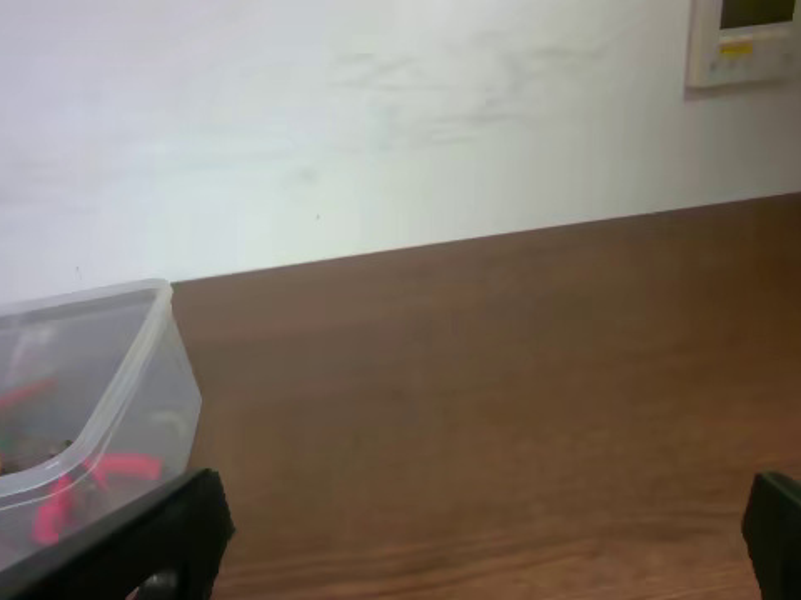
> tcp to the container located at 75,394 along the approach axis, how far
9.7in.
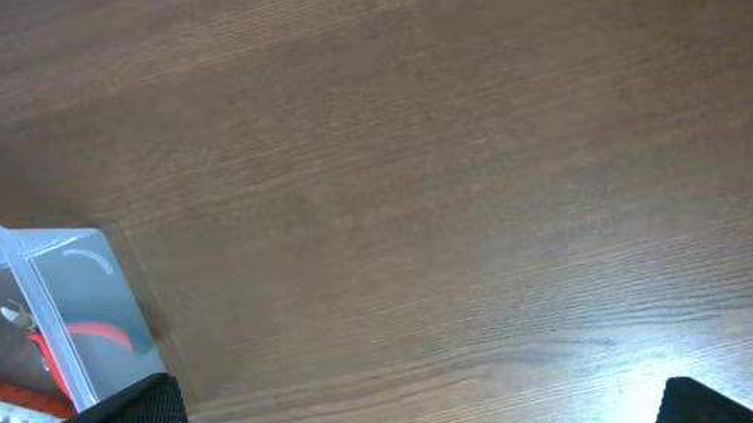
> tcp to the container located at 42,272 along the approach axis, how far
6.6in.
